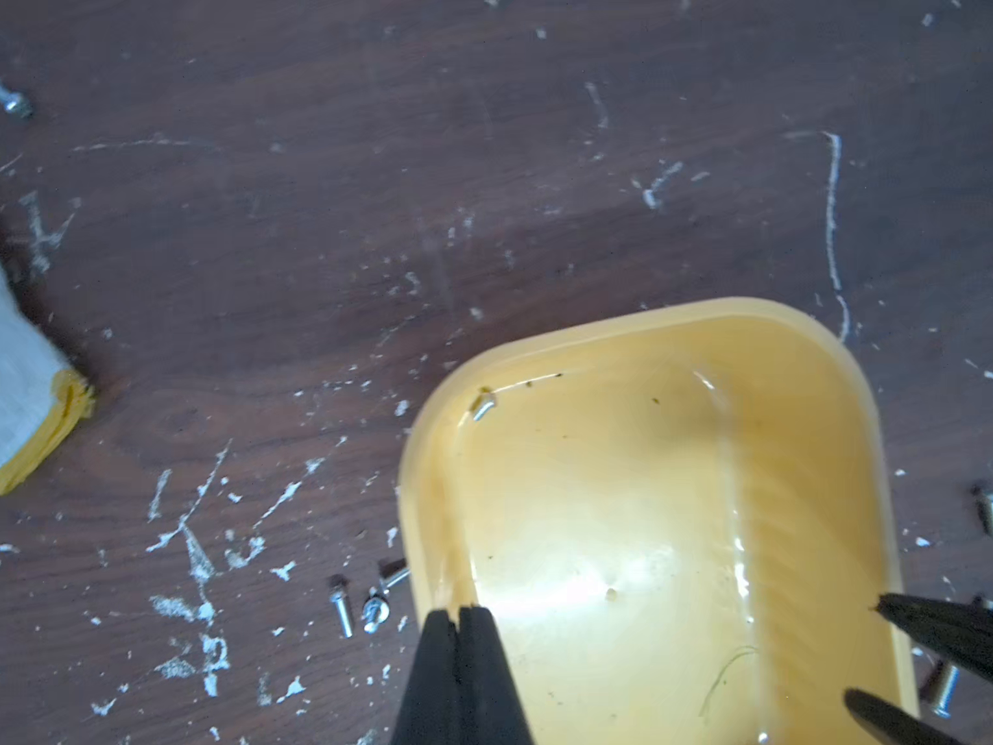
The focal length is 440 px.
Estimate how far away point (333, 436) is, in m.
0.21
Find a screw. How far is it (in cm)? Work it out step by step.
Pixel: (336, 590)
Edge pixels: (335, 586), (347, 638)
Size in pixels = √((347 - 335)² + (638 - 586)²) = 53 px
Physical size ≈ 2.5 cm
Depth = focal length × physical size / size in pixels = 440 × 2.5 / 53 = 20.8 cm
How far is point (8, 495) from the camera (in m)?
0.22
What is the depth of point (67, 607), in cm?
22.0
